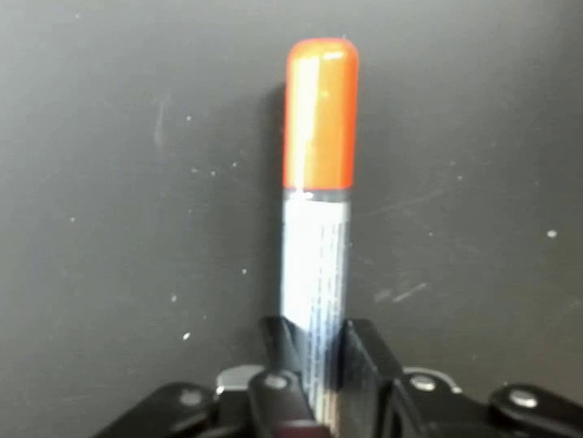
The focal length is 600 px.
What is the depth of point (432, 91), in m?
0.180
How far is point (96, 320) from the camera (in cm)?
19.5
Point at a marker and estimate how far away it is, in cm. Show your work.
Pixel: (316, 217)
Edge pixels: (306, 383), (324, 39)
Apparent span = √((324 − 306)² + (383 − 39)²) = 344 px
Physical span ≈ 9.1 cm
Distance = focal length × physical span / apparent span = 600 × 9.1 / 344 = 15.9 cm
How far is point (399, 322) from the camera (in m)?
0.198
